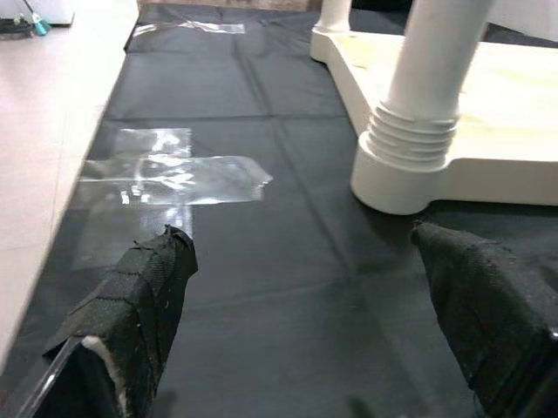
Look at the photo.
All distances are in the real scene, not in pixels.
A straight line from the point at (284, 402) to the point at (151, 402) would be 7 cm long.
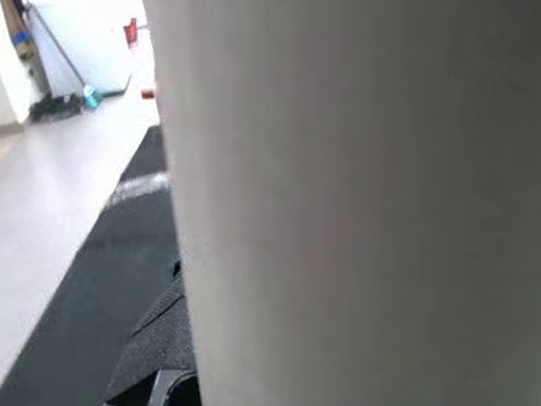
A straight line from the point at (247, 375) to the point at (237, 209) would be 2 cm long.
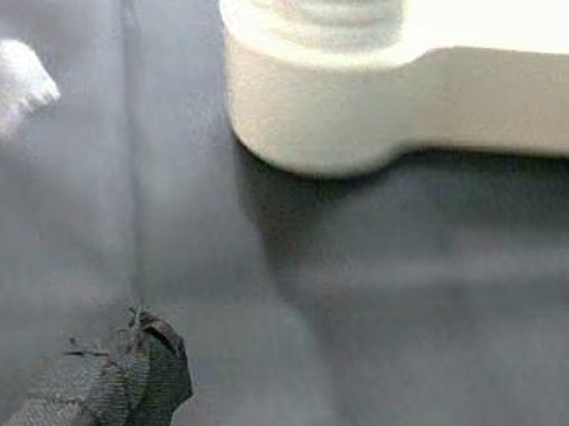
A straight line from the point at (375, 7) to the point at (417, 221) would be 5 cm long.
